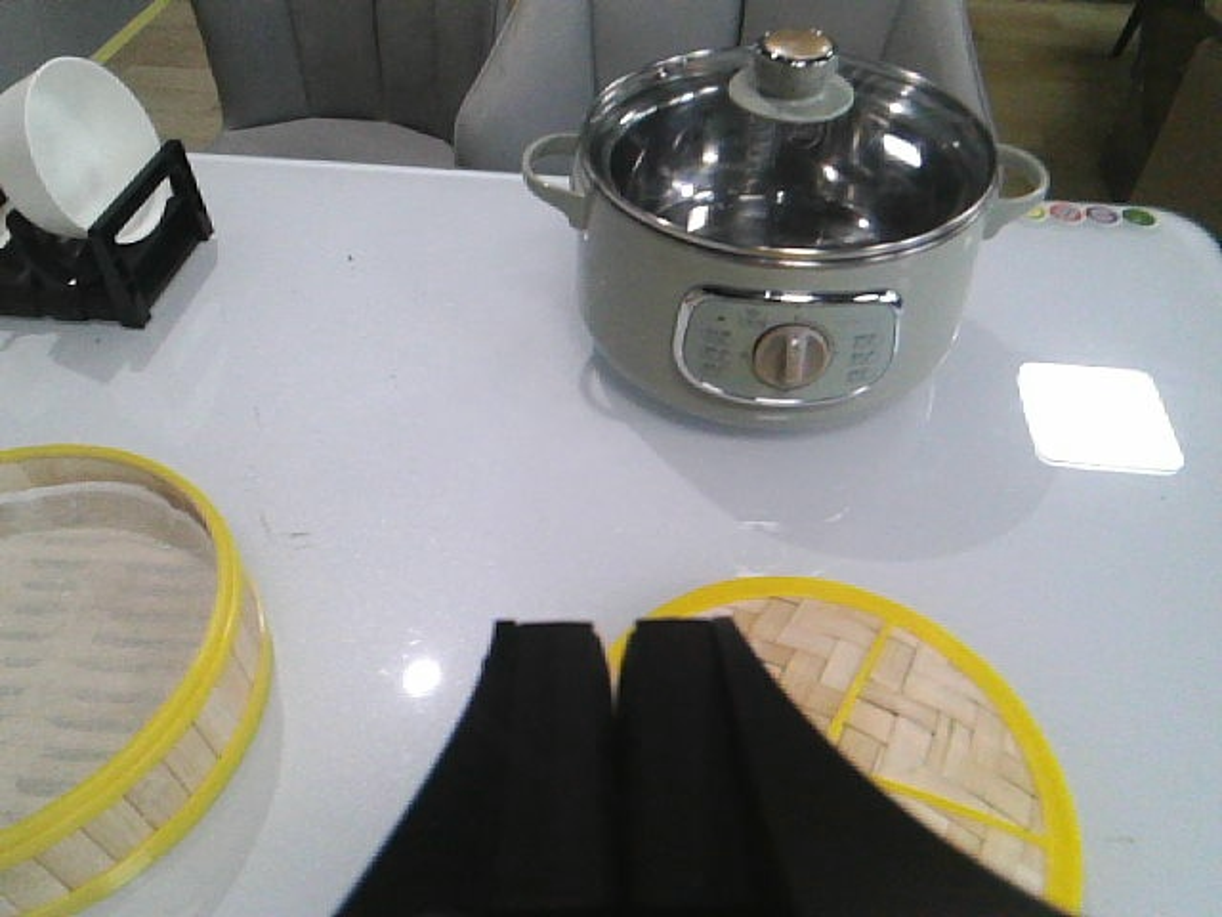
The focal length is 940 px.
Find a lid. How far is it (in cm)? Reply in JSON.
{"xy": [760, 128], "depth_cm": 52.1}
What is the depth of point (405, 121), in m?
1.429
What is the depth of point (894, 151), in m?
0.528
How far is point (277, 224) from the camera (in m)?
0.738
